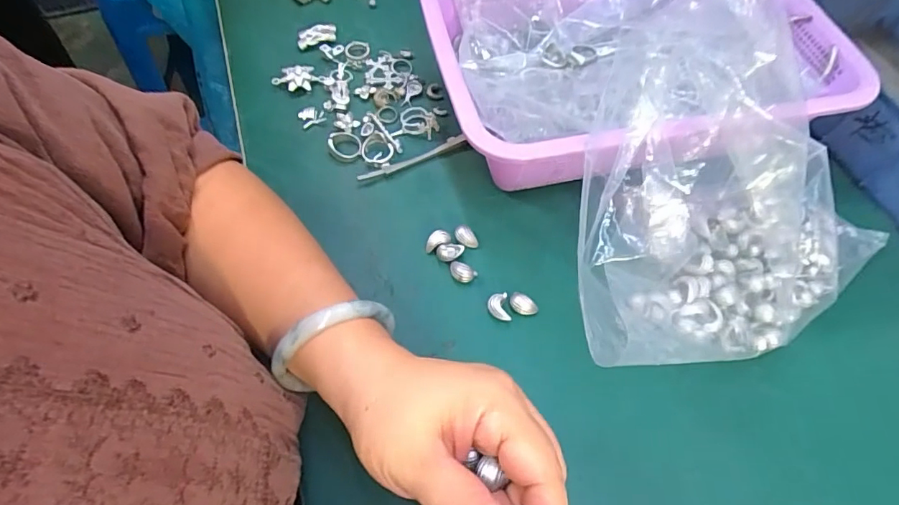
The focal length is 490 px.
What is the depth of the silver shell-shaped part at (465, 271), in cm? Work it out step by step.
Endpoints: (450, 273), (477, 273)
Actual size ≈ 1.9 cm
Apparent size = 477 − 450 = 27 px
Depth = focal length × actual size ÷ apparent size = 490 × 1.9 ÷ 27 = 34.5 cm
